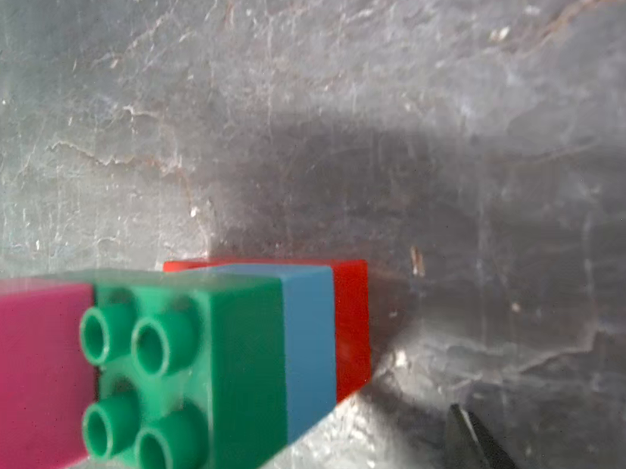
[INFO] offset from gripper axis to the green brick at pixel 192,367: 0.9 inches left / 1.5 inches up
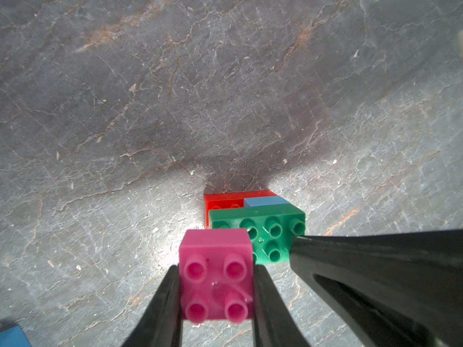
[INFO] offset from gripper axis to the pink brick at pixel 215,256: 0.0 inches right / 0.8 inches up
